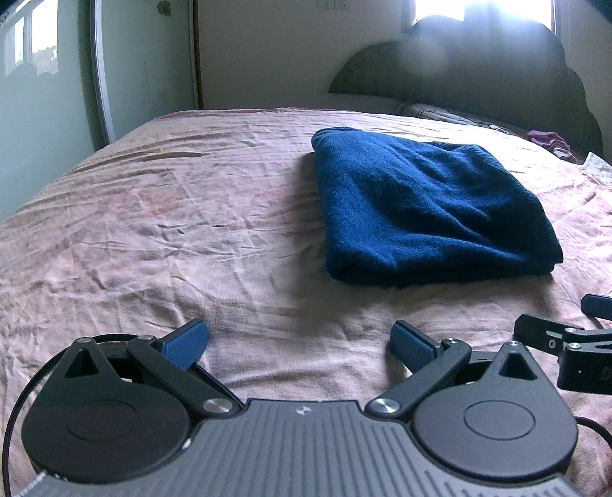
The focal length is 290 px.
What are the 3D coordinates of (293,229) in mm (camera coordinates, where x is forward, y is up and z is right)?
(224, 21, -6)

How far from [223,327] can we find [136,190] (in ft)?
0.790

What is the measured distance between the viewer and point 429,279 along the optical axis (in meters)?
0.174

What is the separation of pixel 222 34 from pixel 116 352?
170.0cm

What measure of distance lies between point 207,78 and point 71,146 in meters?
0.986

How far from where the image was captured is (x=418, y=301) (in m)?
0.164

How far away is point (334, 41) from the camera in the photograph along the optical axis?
116.8 centimetres

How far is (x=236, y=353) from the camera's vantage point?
13.7cm

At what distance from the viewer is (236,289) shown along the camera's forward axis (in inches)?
6.73

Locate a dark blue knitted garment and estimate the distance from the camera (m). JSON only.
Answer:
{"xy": [425, 206], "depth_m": 0.204}

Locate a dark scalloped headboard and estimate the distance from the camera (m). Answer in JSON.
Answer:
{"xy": [477, 77], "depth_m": 1.131}

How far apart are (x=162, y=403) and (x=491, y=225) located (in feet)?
0.795

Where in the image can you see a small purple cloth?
[547, 139]

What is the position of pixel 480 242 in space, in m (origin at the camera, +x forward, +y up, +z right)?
(0.189, 0.011, 0.137)

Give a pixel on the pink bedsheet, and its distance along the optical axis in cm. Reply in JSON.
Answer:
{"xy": [172, 213], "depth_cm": 24.7}

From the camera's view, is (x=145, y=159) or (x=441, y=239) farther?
(x=145, y=159)

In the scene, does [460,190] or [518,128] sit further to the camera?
[518,128]

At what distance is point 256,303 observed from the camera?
0.535ft

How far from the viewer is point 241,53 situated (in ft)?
4.082

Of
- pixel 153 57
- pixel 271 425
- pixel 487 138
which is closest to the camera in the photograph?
pixel 271 425

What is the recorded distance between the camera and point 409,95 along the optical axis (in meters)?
1.286
